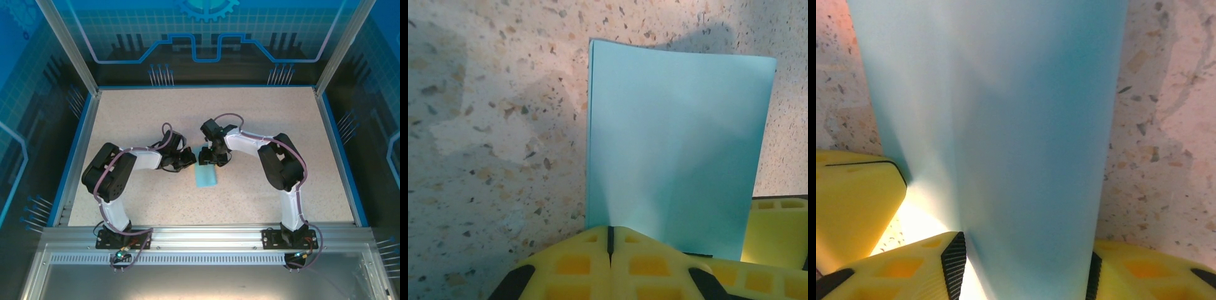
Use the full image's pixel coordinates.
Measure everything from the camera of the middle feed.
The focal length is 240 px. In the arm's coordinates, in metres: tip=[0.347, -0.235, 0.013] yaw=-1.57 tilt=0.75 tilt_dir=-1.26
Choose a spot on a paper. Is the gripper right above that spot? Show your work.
Paper: at (677, 150)
Spot straight below the gripper: (605, 235)
Offset right in the image ≈ 0.034 m
Offset up in the image ≈ 0.029 m
Image right, in the arm's axes = (cos(yaw), sin(yaw)) = (cos(-1.57), sin(-1.57)) = (0.001, -1.000)
Image up, in the arm's axes = (-sin(yaw), cos(yaw)) = (1.000, 0.001)
Move = offset right * image right + offset up * image up = 0.034 * (0.001, -1.000) + 0.029 * (1.000, 0.001) = (0.029, -0.034) m
New position = tip + move = (0.347, -0.235) + (0.029, -0.034) = (0.376, -0.269) m
Length of the move = sqrt(0.029^2 + (-0.034)^2) = 0.045 m
Lined up (within 0.02 m)? 0.045 >= 0.02, so no
